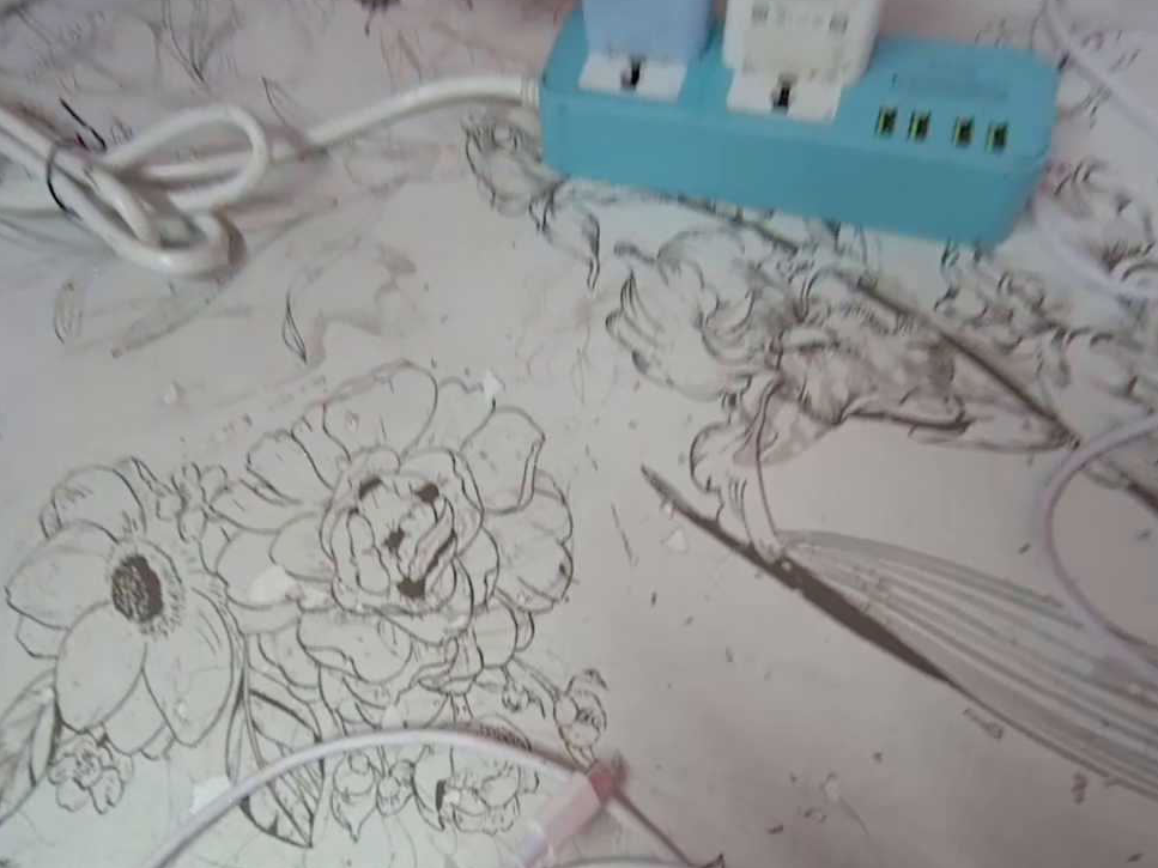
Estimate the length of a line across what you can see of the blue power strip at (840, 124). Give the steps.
True size ≈ 15.6 cm
Endpoints: (541, 82), (1047, 154)
Size in the image = √((1047 − 541)² + (154 − 82)²) = 511 px
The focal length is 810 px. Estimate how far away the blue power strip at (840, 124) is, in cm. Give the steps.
Distance = focal length × true size / size in the image = 810 × 15.6 / 511 = 24.7 cm
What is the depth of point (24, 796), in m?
0.22
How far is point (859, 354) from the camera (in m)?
0.25
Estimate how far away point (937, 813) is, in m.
0.20
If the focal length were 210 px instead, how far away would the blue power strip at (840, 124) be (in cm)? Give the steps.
Distance = focal length × true size / size in the image = 210 × 15.6 / 511 = 6.4 cm
